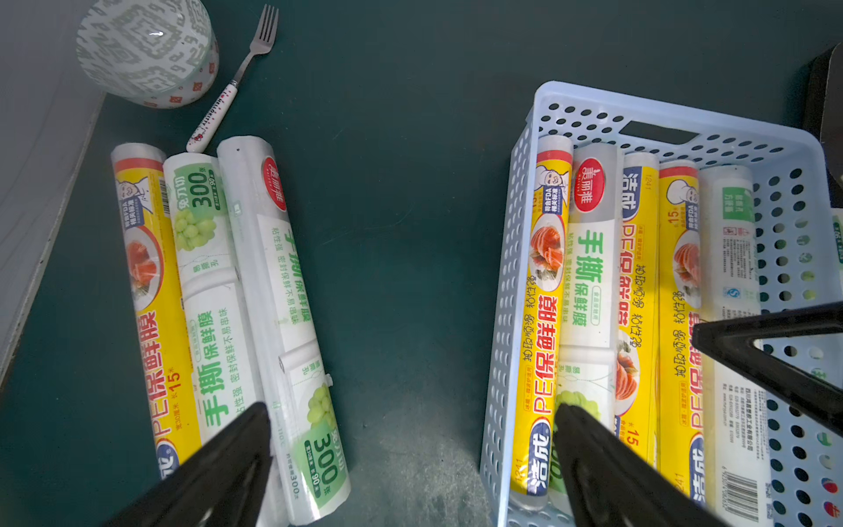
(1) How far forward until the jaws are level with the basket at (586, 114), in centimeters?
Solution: 23.5 cm
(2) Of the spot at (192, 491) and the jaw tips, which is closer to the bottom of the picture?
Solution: the spot at (192, 491)
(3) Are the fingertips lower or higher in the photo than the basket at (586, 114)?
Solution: lower
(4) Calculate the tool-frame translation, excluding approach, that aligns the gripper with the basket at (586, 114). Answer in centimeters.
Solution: right by 15.5 cm and up by 7.6 cm
